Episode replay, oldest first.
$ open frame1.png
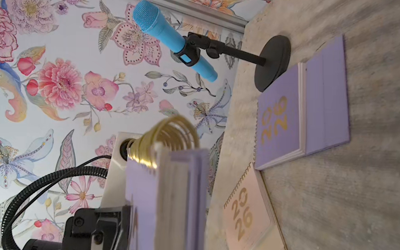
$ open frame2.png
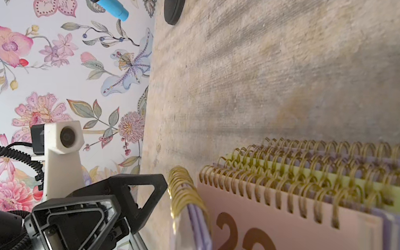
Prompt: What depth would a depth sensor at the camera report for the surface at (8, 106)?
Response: The surface at (8, 106) sits 27.3 in from the camera.

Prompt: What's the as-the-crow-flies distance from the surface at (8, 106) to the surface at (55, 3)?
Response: The distance separating the surface at (8, 106) and the surface at (55, 3) is roughly 11.8 in.

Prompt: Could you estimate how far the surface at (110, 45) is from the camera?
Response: Seen from the camera, the surface at (110, 45) lies at a depth of 31.7 in.

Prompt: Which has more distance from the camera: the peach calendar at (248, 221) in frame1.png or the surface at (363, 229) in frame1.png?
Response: Between the surface at (363, 229) in frame1.png and the peach calendar at (248, 221) in frame1.png, the more distant from the lens is the peach calendar at (248, 221) in frame1.png.

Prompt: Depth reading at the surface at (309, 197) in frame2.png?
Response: The distance between the camera and the surface at (309, 197) in frame2.png comes out to 5.0 in.

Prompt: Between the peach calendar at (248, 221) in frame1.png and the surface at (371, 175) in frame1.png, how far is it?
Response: The distance of the surface at (371, 175) in frame1.png from the peach calendar at (248, 221) in frame1.png is about 10.2 in.

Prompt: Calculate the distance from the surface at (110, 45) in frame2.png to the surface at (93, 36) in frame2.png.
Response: The estimated distance from the surface at (93, 36) in frame2.png to the surface at (110, 45) in frame2.png is 2.1 in.

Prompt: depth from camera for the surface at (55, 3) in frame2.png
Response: The distance between the lens and the surface at (55, 3) in frame2.png is 29.4 in.

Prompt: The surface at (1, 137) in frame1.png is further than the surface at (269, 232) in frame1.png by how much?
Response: Relative to the camera, the surface at (1, 137) in frame1.png is deeper than the surface at (269, 232) in frame1.png by 9.1 in.

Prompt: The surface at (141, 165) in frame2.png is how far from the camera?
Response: The surface at (141, 165) in frame2.png is at a depth of 30.5 in.

